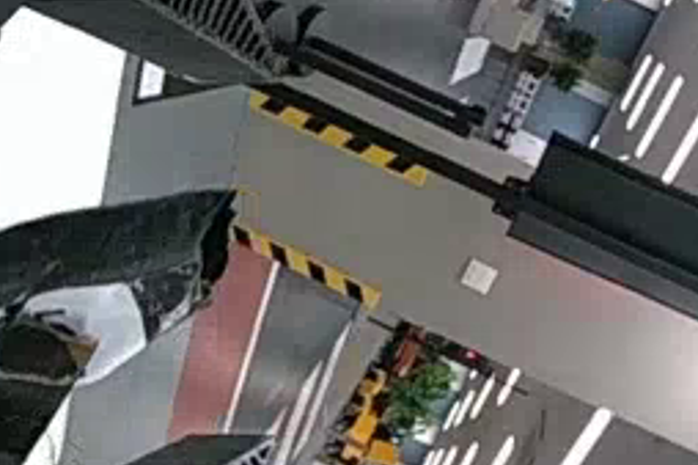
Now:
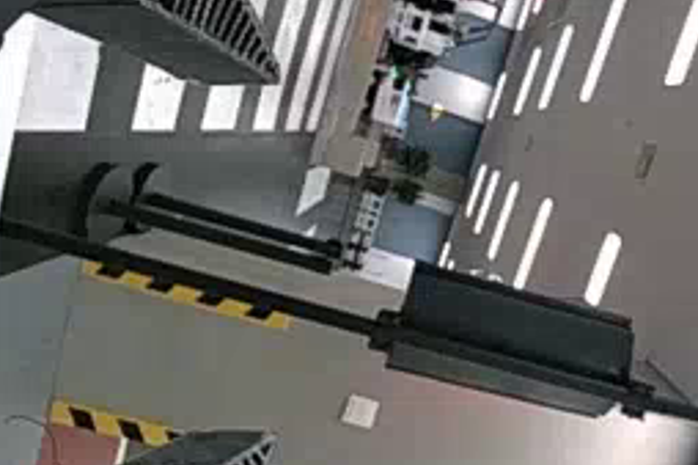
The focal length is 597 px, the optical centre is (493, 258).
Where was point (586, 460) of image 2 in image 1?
[696, 368]
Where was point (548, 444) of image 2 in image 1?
[659, 344]
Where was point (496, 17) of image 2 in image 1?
out of view
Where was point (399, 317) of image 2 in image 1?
[527, 187]
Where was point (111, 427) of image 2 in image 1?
[264, 249]
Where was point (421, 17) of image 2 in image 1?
out of view
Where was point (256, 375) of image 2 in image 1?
[390, 225]
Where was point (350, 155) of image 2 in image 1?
[510, 28]
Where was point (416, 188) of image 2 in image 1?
[575, 74]
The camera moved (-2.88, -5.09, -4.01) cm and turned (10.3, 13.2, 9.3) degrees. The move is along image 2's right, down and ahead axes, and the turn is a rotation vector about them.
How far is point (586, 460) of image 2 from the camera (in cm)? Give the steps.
Match in image 1: (696, 368)
Lens distortion: small
With the camera's turn undone = (696, 368) rotated by (-10.3, -13.2, -9.3) degrees = (581, 451)
Parallax in y = 451 - 460 = -9 px, too small to triangulate
Depth: about 258.2 cm
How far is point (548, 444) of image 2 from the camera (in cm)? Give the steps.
Match in image 1: (659, 344)
Lens distortion: small
With the camera's turn undone = (659, 344) rotated by (-10.3, -13.2, -9.3) degrees = (541, 435)
Parallax in y = 435 - 444 = -9 px, too small to triangulate
Depth: about 253.9 cm
